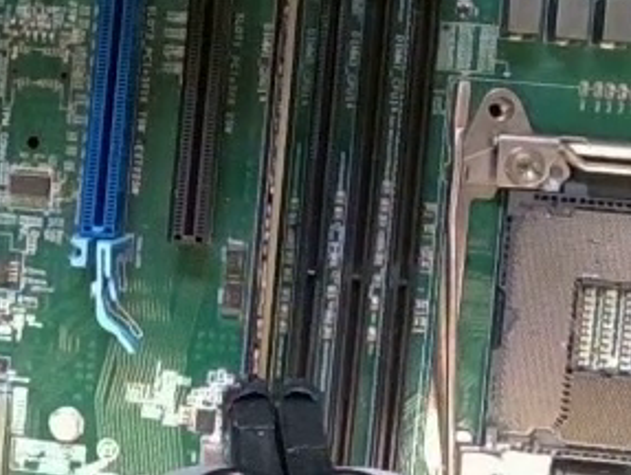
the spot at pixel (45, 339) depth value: 7.9 inches.
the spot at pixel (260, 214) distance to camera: 7.8 inches.
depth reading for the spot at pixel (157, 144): 7.8 inches.
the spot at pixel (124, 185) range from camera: 7.8 inches.
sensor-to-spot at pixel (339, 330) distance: 7.9 inches.
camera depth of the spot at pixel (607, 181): 8.0 inches.
